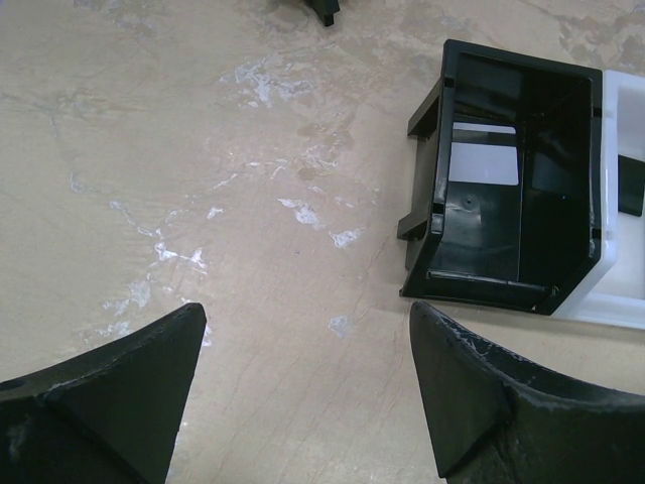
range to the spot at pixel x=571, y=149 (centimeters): 29.1
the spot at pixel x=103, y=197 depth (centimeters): 30.4
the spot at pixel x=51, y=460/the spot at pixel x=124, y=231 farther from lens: spot at pixel x=124, y=231
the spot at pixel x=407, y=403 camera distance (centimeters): 30.7
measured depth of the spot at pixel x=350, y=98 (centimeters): 34.1
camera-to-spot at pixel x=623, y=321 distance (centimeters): 30.0
